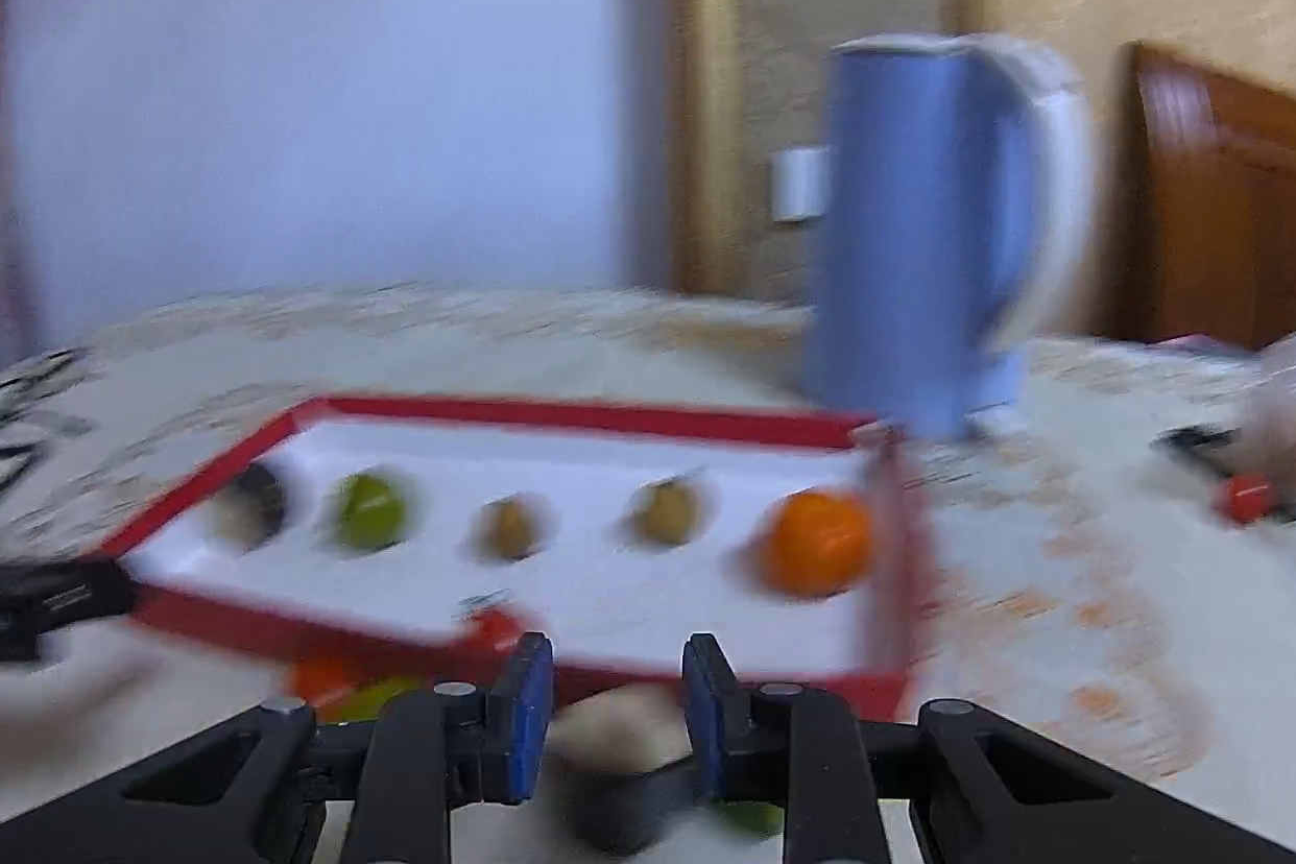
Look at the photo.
[request] Viewing this image upside down (turned, not mirrored), which side of the green tomato located at x=367, y=502 is the red tomato located at x=1243, y=498 on, left or right?
[reply] Left
[request] From the camera's view, which of the two is not the leftmost: the green tomato located at x=367, y=502 or the blue kettle?
[reply] The blue kettle
[request] For someone standing opposite the camera and facing it, is the blue kettle to their right or left of the red tomato located at x=1243, y=498?
[reply] Right
[request] When carrying the blue kettle past obstacles, does the arm need less clearance than with the green tomato located at x=367, y=502?
[reply] No
[request] Claim one says the green tomato located at x=367, y=502 is the smaller object; claim two says the blue kettle is the smaller object. Which is right, claim one or claim two?
[reply] Claim one
[request] If rows were numbered upward starting from the bottom edge, which of the blue kettle or the red tomato located at x=1243, y=498 would be in a lower-numbered row?
[reply] The red tomato
